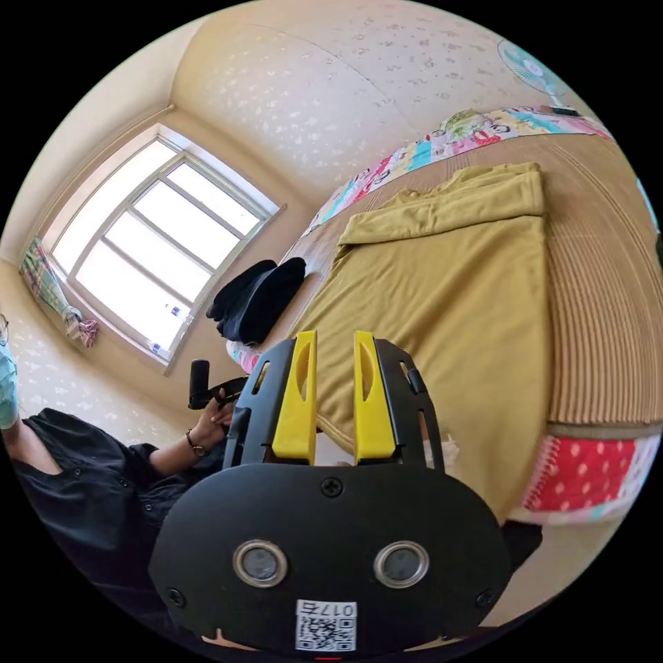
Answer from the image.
- What's the depth to pixel <402, 311>?
1. 0.484m
2. 0.246m
3. 0.063m
4. 0.125m
- 2. 0.246m
- Estimate the distance from the camera to pixel <236, 228>.
1. 1.491m
2. 0.444m
3. 0.813m
4. 0.242m
- 1. 1.491m
- distance from pixel <458, 328> to pixel <402, 311>?
1. 0.082m
2. 0.024m
3. 0.153m
4. 0.044m
- 1. 0.082m
- which of pixel <218, 226> and pixel <161, 382> does the camera see from farther away
1. pixel <161, 382>
2. pixel <218, 226>
- 2. pixel <218, 226>
